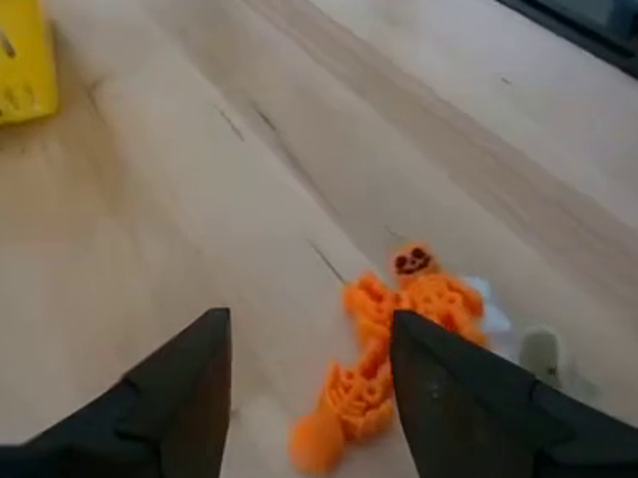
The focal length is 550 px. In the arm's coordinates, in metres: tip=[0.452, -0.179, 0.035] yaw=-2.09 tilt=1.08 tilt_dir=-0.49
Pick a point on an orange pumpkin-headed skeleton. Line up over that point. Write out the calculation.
Orange pumpkin-headed skeleton: pixel (350, 418)
Going straight down, the gripper lands at: (312, 399)
Gap right in the image ≈ 0.009 m
Gap up in the image ≈ -0.005 m
Image right, in the arm's axes = (cos(yaw), sin(yaw)) = (cos(-2.09), sin(-2.09)) = (-0.496, -0.868)
Image up, in the arm's axes = (-sin(yaw), cos(yaw)) = (0.868, -0.496)
Move = gap right * image right + gap up * image up = 0.009 * (-0.496, -0.868) + (-0.005) * (0.868, -0.496) = (-0.009, -0.005) m
Goal = tip + move = (0.452, -0.179) + (-0.009, -0.005) = (0.443, -0.184) m
Distance to move = sqrt((-0.009)^2 + (-0.005)^2) = 0.010 m
Lined up to begin with (within 0.02 m)? 0.010 < 0.02, so yes
